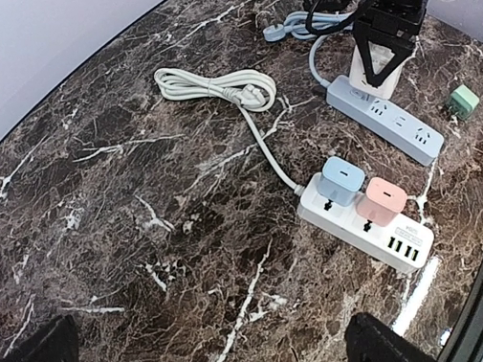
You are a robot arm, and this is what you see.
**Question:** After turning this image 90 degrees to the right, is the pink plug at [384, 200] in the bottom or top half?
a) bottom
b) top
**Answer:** a)

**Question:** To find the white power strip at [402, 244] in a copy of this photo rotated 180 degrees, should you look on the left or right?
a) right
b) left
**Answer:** b)

